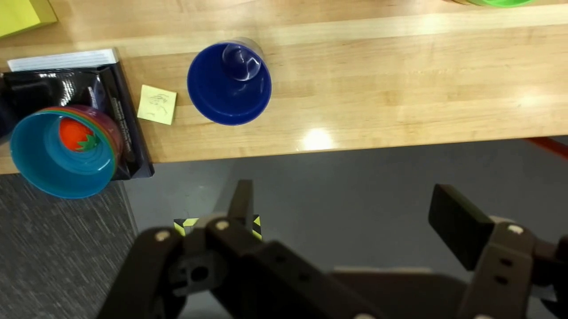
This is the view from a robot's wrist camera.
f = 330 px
(1) How long would a straight line from the dark blue cup located at (229, 82) to the sticky note located at (156, 106) be? Report lengths in cm. No need to be exact.
Solution: approx 12 centimetres
(2) The sticky note located at (156, 106): how wide? Report lengths in cm. No need to be exact.
Solution: Somewhere near 5 centimetres.
(3) Can you tell how far the dark blue cup located at (229, 82) is from the camera? Report lengths in cm. No need to be exact.
Solution: About 46 centimetres.
